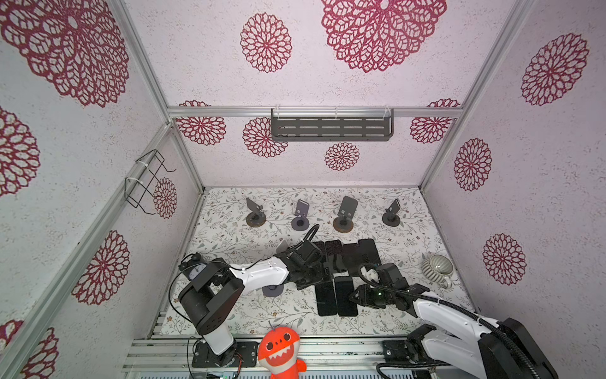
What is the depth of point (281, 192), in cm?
122.5
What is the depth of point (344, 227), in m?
1.080
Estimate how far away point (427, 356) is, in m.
0.639
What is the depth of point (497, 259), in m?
0.818
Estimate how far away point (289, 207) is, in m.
1.163
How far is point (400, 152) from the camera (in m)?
1.129
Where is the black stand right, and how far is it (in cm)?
(390, 218), 107.2 cm
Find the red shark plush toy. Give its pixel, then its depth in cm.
(277, 345), 69.3 cm
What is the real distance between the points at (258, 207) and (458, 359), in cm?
85.2
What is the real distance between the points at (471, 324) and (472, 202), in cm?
62.0
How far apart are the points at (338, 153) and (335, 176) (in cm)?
15.3
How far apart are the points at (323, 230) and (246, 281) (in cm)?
61.8
